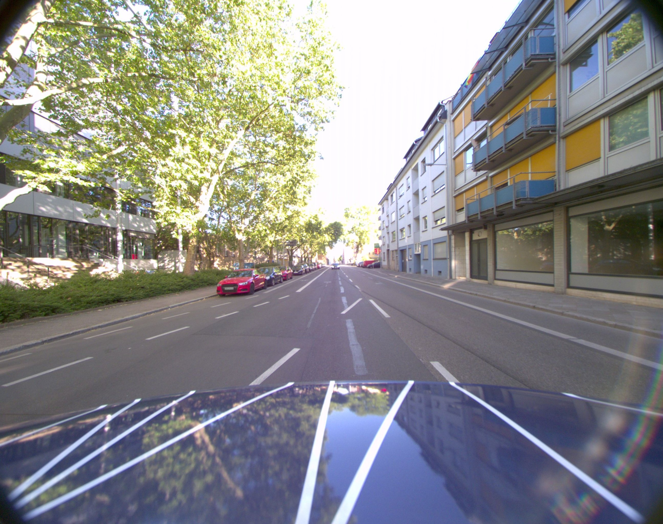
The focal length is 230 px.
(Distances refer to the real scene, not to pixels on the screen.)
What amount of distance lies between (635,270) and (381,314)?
1590 centimetres

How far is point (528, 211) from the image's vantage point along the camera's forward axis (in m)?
10.0

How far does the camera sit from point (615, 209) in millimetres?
7296

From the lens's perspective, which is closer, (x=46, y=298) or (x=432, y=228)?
(x=46, y=298)

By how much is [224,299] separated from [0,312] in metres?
6.80

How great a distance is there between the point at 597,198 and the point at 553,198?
1.06 meters

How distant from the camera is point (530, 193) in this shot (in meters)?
9.04

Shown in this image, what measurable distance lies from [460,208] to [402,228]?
14.2 metres

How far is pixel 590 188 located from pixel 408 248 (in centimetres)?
2115

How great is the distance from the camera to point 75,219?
759 inches

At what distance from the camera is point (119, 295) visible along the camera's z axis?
969 cm

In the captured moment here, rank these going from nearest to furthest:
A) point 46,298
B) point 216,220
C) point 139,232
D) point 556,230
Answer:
point 46,298 → point 556,230 → point 139,232 → point 216,220

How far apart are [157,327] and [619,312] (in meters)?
13.4

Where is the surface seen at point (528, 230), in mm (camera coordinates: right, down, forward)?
(9687, -1698, 11553)

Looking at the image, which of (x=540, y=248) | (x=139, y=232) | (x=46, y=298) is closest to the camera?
(x=46, y=298)

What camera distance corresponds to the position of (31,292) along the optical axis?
7.93 m

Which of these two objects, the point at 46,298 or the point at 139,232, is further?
the point at 139,232

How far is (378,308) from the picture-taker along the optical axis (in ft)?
27.3

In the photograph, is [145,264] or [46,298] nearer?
[46,298]

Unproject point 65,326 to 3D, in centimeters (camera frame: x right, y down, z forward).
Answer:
(-778, 181, 678)

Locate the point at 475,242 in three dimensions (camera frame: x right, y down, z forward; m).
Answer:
(8.95, -1.36, 14.57)

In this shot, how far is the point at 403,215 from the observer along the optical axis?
3033 cm

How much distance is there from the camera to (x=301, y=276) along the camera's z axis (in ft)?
98.1
